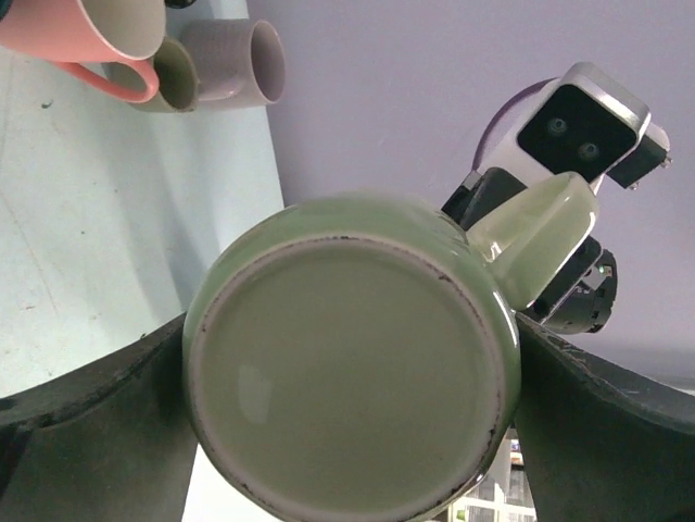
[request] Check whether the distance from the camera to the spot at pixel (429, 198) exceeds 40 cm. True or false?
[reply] true
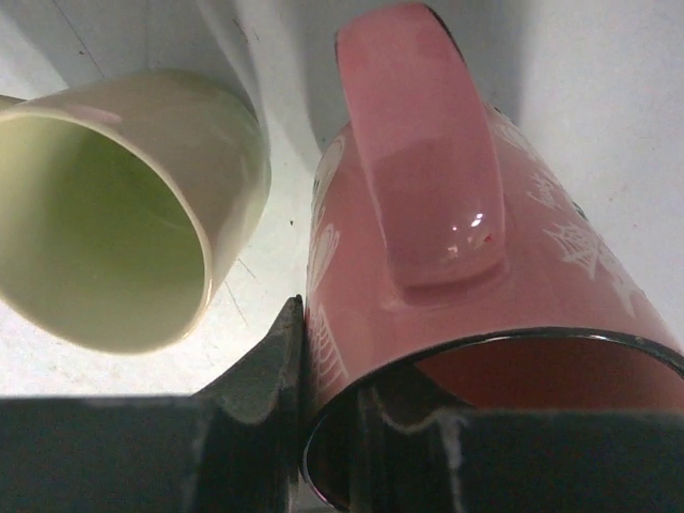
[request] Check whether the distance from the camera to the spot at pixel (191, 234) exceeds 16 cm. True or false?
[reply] true
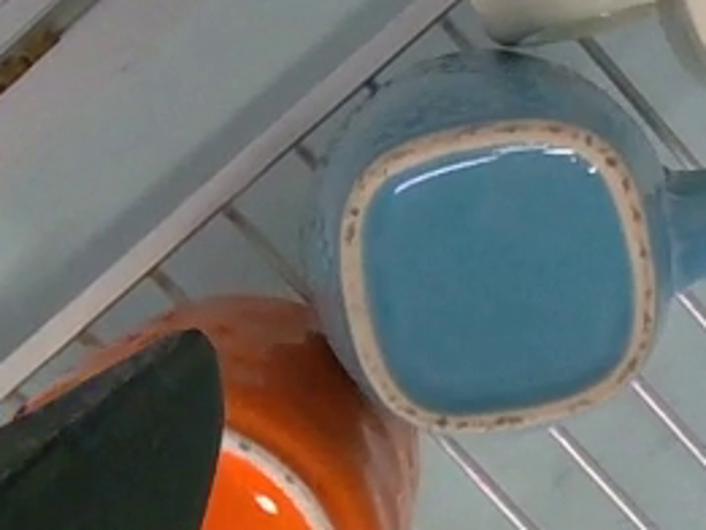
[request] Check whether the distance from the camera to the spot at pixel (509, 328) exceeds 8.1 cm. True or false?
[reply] true
